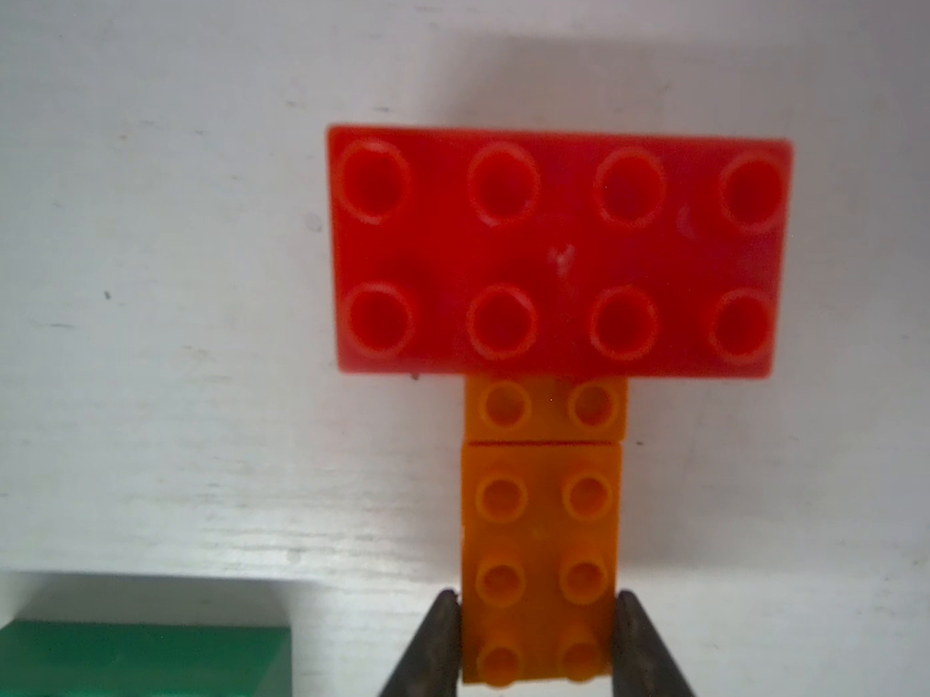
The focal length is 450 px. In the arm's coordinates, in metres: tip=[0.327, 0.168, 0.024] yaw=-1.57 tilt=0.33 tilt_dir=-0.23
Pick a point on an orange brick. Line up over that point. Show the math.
Orange brick: at (540, 517)
Going straight down, the gripper lands at: (530, 615)
Offset right in the picture: about 0.001 m
Offset up in the picture: about 0.024 m
Picture right, in the arm's axes = (cos(yaw), sin(yaw)) = (cos(-1.57), sin(-1.57)) = (0.001, -1.000)
Picture up, in the arm's axes = (-sin(yaw), cos(yaw)) = (1.000, 0.001)
Move = offset right * picture right + offset up * picture up = 0.001 * (0.001, -1.000) + 0.024 * (1.000, 0.001) = (0.024, -0.001) m
Goal = tip + move = (0.327, 0.168) + (0.024, -0.001) = (0.351, 0.167) m
Distance to move = sqrt(0.024^2 + (-0.001)^2) = 0.024 m
Already lined up (within 0.02 m)? 0.024 >= 0.02, so no
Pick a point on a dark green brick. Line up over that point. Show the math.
Dark green brick: at (104, 677)
Going straight down, the gripper lands at: (530, 615)
Offset right in the picture: about -0.088 m
Offset up in the picture: about -0.012 m
Picture right, in the arm's axes = (cos(yaw), sin(yaw)) = (cos(-1.57), sin(-1.57)) = (0.001, -1.000)
Picture up, in the arm's axes = (-sin(yaw), cos(yaw)) = (1.000, 0.001)
Move = offset right * picture right + offset up * picture up = -0.088 * (0.001, -1.000) + (-0.012) * (1.000, 0.001) = (-0.012, 0.088) m
Goal = tip + move = (0.327, 0.168) + (-0.012, 0.088) = (0.315, 0.256) m
Distance to move = sqrt((-0.012)^2 + 0.088^2) = 0.089 m
Already lined up (within 0.02 m)? 0.089 >= 0.02, so no
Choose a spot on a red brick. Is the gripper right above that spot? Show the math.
Red brick: at (560, 250)
Going straight down, the gripper lands at: (530, 615)
Offset right in the picture: about 0.002 m
Offset up in the picture: about 0.068 m
Picture right, in the arm's axes = (cos(yaw), sin(yaw)) = (cos(-1.57), sin(-1.57)) = (0.001, -1.000)
Picture up, in the arm's axes = (-sin(yaw), cos(yaw)) = (1.000, 0.001)
Move = offset right * picture right + offset up * picture up = 0.002 * (0.001, -1.000) + 0.068 * (1.000, 0.001) = (0.068, -0.002) m
Goal = tip + move = (0.327, 0.168) + (0.068, -0.002) = (0.395, 0.166) m
Distance to move = sqrt(0.068^2 + (-0.002)^2) = 0.068 m
Lined up (within 0.02 m)? 0.068 >= 0.02, so no
